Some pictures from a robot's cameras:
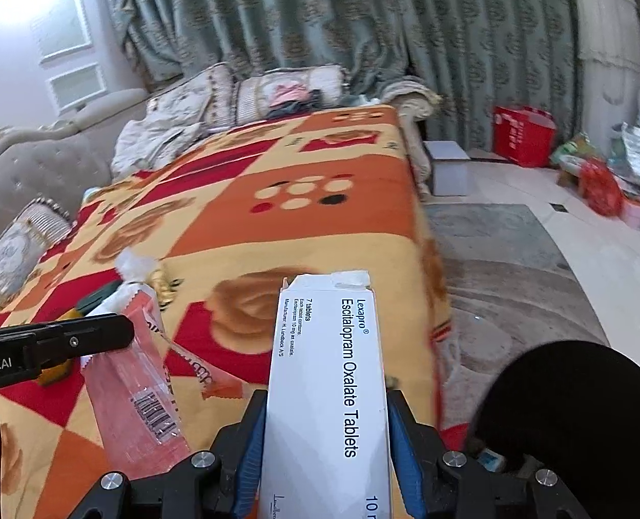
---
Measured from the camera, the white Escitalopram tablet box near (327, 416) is ten centimetres away.
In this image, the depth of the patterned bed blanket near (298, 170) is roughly fifty-four centimetres.
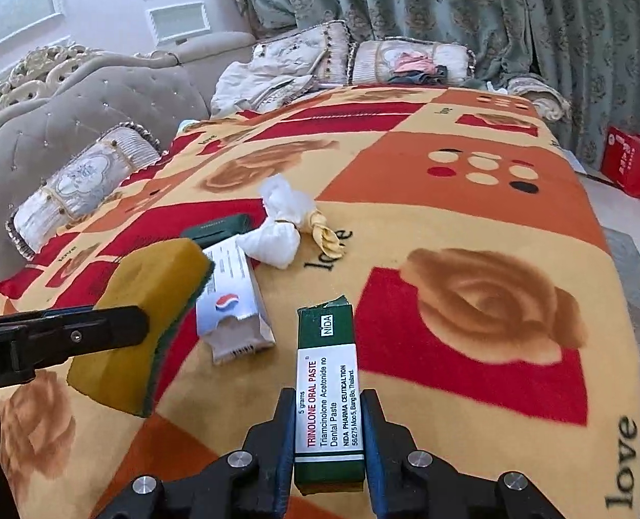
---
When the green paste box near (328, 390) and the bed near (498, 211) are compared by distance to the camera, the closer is the green paste box.
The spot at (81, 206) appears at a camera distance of eighty-two centimetres.
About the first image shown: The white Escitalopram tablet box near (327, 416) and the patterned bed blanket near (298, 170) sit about fifty centimetres from each other.
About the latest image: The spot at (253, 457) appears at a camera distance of seven centimetres.
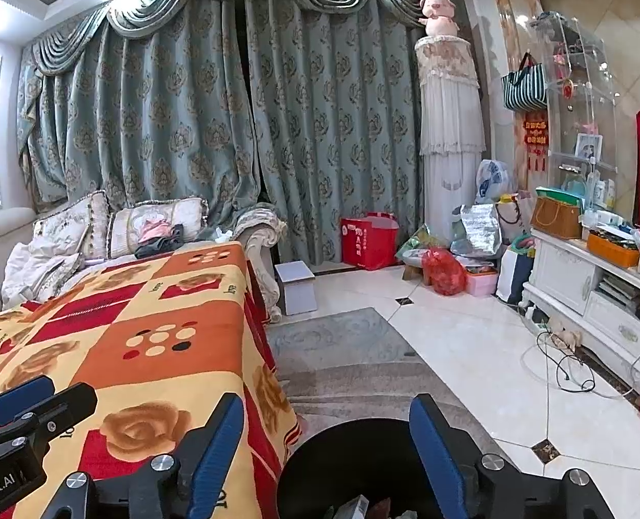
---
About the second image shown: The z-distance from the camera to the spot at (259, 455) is seven centimetres.
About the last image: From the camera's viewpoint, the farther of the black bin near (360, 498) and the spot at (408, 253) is the spot at (408, 253).
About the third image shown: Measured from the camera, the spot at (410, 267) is two hundred three centimetres away.
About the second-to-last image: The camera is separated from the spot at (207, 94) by one hundred fifty-six centimetres.
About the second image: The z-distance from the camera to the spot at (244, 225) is thirty-two centimetres.
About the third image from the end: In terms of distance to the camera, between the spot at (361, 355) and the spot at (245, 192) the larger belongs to the spot at (245, 192).
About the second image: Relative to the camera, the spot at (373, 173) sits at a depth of thirty-seven centimetres.
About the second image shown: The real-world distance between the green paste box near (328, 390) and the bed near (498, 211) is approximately twenty-six centimetres.
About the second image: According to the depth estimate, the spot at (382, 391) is sixteen centimetres from the camera.
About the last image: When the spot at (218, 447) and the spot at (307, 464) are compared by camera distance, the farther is the spot at (307, 464).
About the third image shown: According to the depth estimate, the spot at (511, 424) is seventy-nine centimetres from the camera.
